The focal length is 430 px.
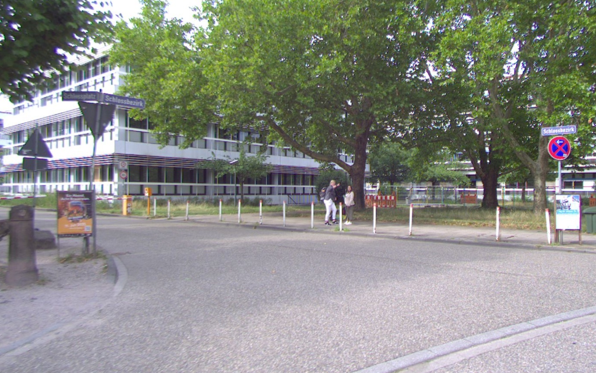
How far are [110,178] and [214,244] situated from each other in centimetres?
2426

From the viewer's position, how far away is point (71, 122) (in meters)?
36.3

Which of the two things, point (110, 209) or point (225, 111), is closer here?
point (225, 111)

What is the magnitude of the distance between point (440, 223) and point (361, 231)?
439 centimetres

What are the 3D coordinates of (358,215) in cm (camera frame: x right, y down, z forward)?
(293, 133, 2038)

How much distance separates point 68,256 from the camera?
874 cm

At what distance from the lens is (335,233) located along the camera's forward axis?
14.1m

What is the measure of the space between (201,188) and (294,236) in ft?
81.0

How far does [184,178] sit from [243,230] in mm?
25256

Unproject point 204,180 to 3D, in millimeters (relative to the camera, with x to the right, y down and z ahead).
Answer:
(-7665, -515, 36636)

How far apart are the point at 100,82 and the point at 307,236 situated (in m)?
27.1

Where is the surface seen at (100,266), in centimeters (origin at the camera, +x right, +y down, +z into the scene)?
(-354, 138, 809)

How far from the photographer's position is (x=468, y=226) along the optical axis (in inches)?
587

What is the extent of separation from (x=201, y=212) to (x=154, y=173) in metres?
13.9

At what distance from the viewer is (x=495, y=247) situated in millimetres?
10284

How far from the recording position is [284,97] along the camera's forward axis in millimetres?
21417

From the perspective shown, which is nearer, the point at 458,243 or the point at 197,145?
the point at 458,243

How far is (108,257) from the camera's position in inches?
347

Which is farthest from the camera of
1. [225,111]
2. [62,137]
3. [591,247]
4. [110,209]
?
[62,137]

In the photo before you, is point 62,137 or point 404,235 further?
point 62,137

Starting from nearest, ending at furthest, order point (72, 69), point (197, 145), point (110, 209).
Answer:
point (72, 69), point (110, 209), point (197, 145)

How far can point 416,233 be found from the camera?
1279 centimetres

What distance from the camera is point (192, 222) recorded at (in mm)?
19325
